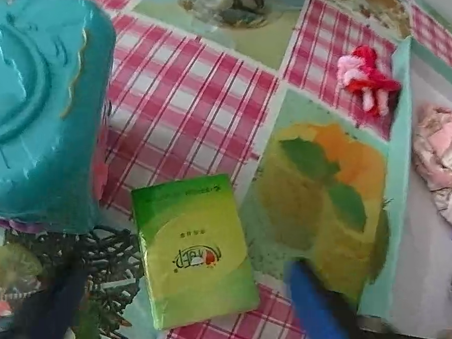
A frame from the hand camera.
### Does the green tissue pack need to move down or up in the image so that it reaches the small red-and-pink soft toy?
up

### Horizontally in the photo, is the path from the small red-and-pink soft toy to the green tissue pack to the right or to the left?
left

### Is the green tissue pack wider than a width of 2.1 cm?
yes

